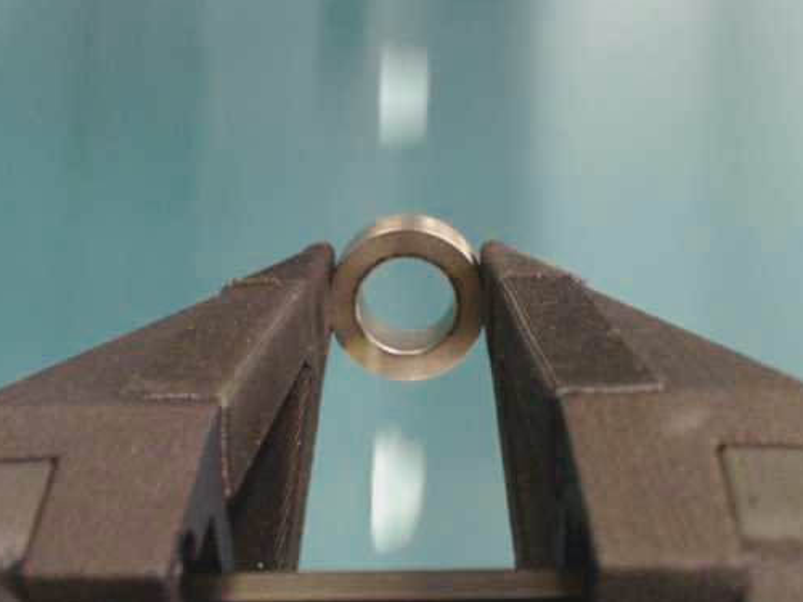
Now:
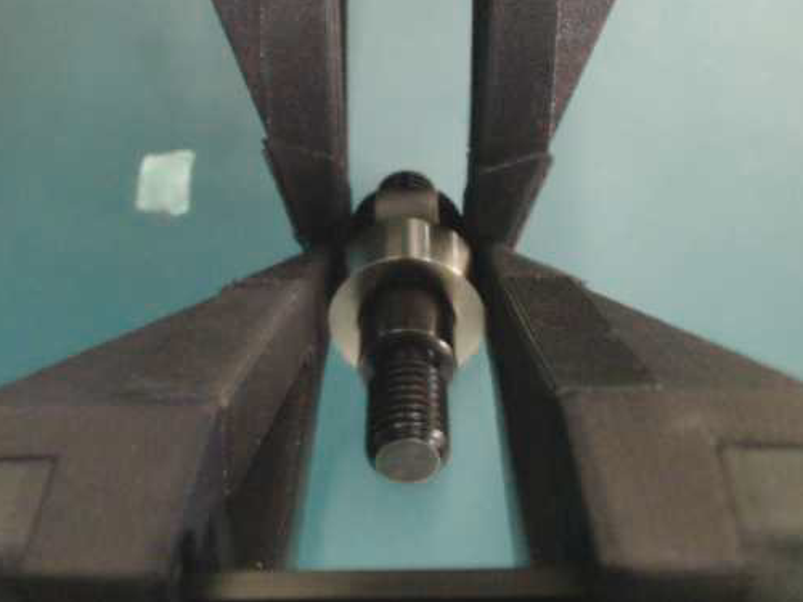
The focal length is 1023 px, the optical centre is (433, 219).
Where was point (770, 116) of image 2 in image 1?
out of view
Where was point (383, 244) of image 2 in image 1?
moved
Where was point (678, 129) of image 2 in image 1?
out of view
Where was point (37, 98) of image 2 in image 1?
out of view
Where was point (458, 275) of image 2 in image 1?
moved
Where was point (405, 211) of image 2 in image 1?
moved
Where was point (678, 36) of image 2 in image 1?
out of view
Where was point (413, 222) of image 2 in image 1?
moved
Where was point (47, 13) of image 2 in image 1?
out of view
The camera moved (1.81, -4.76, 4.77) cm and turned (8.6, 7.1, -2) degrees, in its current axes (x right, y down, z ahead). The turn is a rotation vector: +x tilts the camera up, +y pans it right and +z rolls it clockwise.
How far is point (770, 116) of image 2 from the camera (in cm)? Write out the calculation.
In image 1: out of view, so can't triangulate
Estimated depth ≈ 28.5 cm
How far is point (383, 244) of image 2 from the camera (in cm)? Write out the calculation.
In image 1: it moved, so can't triangulate
Estimated depth ≈ 15.7 cm
